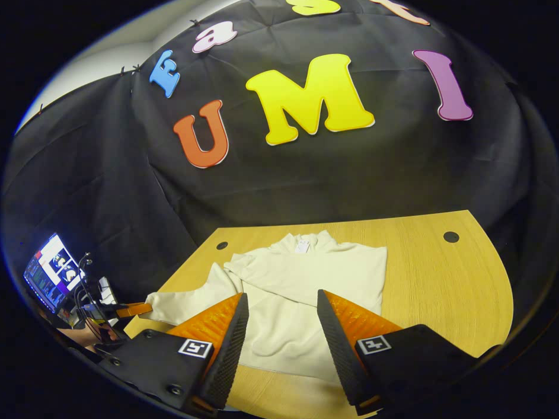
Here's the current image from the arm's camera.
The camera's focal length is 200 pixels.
What's the straight distance from the spot at pixel (290, 214) over to the spot at pixel (188, 304)? Measure in mm. A rough figure will do.
Answer:
Roughly 534 millimeters in a straight line.
What's the distance to the spot at pixel (188, 304) from the camera position? Measure in mm. A rough figure will do.
Answer:
452 millimeters.
What's the depth of the spot at pixel (290, 214) in this frame? Measure in mm. A rough figure will do.
Answer:
I'd say 764 millimeters.
Where along the depth axis is the spot at pixel (354, 185), counting from the camera? Measure in mm. A rough figure will do.
Answer:
I'd say 598 millimeters.
Tell me the distance between the camera and the spot at pixel (293, 100). Measure in mm. A rough figure will do.
Answer:
Roughly 514 millimeters from the viewpoint.
At what distance from the camera does the spot at pixel (208, 195) appear? Measure in mm. A rough figure will do.
Answer:
Roughly 885 millimeters.
